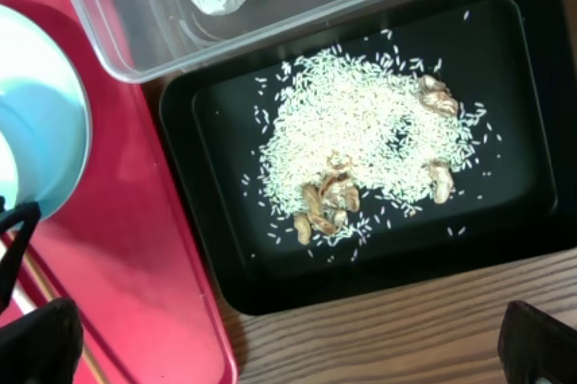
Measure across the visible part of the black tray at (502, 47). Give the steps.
Actual span ≈ 19.7 cm
Edge pixels: (352, 20), (410, 282)
Span in the image = √((410 − 352)² + (282 − 20)²) = 268 px
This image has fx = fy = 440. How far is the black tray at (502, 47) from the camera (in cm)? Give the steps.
Distance from the camera = focal length × actual span / span in the image = 440 × 19.7 / 268 = 32.3 cm
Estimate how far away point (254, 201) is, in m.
0.35
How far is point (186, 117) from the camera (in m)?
0.34
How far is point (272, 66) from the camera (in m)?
0.33
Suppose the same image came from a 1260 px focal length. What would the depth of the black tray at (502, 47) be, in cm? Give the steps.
Distance from the camera = focal length × actual span / span in the image = 1260 × 19.7 / 268 = 92.6 cm
